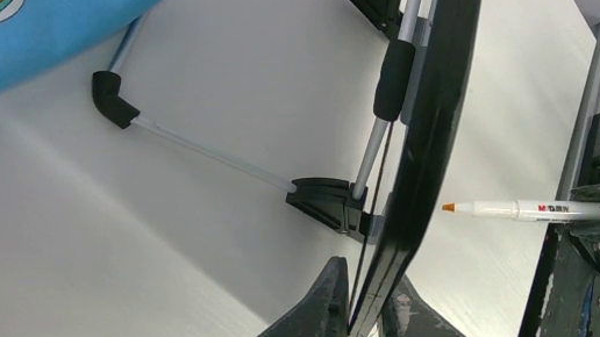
In this image, how far are the gripper's fingertips from the marker?
[A] 10.9 centimetres
[B] 1.7 centimetres
[C] 5.8 centimetres
[D] 3.1 centimetres
[A] 10.9 centimetres
